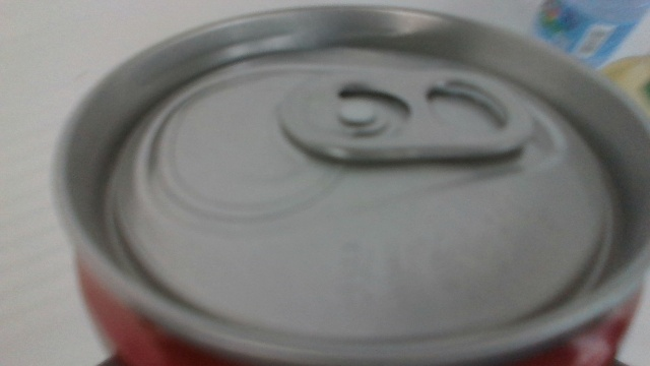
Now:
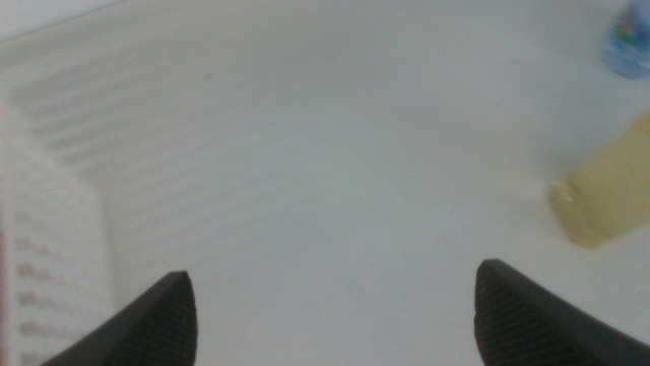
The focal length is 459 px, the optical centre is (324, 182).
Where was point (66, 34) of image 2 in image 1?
out of view
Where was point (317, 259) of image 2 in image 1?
hidden
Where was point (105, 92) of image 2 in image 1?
out of view
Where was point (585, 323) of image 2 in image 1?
on the gripper
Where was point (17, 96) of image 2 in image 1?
out of view
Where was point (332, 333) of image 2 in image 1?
out of view
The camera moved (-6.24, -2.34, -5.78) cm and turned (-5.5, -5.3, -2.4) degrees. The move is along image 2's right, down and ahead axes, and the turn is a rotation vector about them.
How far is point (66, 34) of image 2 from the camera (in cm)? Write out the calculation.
Same point in image 1: out of view, so can't triangulate
Depth by eye ≈ 46.9 cm
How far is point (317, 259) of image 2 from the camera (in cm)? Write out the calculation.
Same point in image 1: hidden, so can't triangulate
Depth by eye ≈ 36.5 cm
